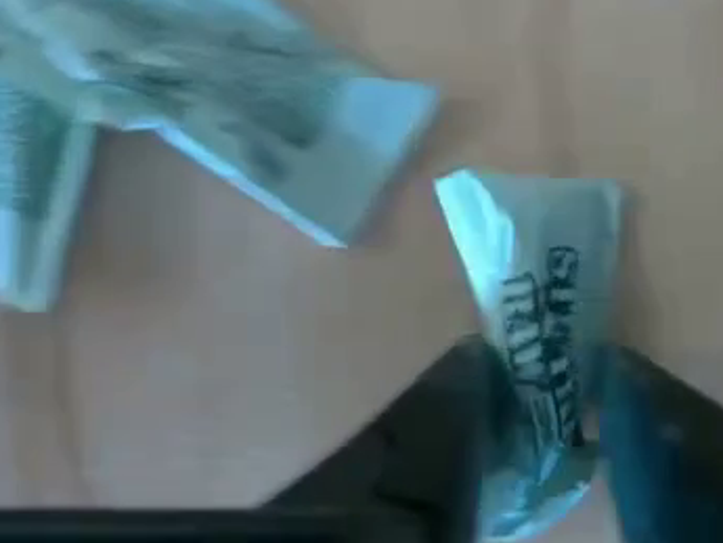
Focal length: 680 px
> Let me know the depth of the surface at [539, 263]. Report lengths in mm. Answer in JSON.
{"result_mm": 89}
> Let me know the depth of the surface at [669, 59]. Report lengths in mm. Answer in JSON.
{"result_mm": 98}
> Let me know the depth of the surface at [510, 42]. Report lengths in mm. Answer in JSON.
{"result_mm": 100}
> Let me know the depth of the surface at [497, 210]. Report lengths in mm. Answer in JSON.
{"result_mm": 89}
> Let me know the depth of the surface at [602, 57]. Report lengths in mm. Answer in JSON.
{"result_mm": 99}
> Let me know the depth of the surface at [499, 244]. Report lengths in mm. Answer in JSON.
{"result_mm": 90}
